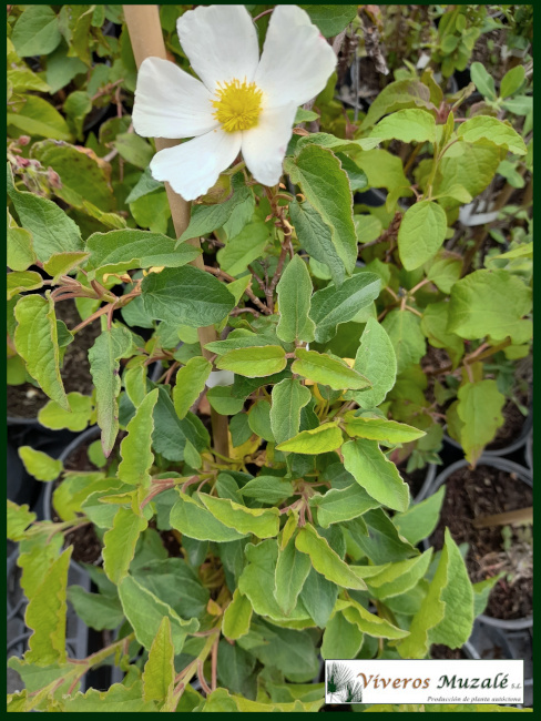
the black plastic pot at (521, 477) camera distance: 0.518 metres
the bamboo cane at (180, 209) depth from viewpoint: 0.265 metres
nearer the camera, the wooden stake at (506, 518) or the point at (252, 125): the point at (252, 125)
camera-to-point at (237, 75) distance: 0.261 metres
